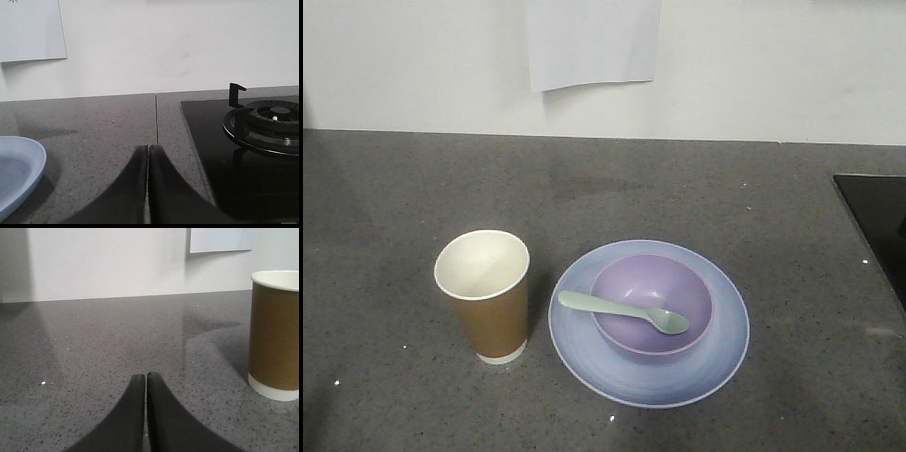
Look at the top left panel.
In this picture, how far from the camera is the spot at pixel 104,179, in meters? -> 0.294 m
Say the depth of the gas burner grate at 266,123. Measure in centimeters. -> 35.0 cm
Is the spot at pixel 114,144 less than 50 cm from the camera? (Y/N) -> Y
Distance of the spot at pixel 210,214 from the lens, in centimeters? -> 6.4 cm
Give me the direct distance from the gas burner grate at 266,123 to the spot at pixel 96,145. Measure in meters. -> 0.266 m
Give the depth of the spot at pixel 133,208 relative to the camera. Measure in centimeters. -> 6.6 cm
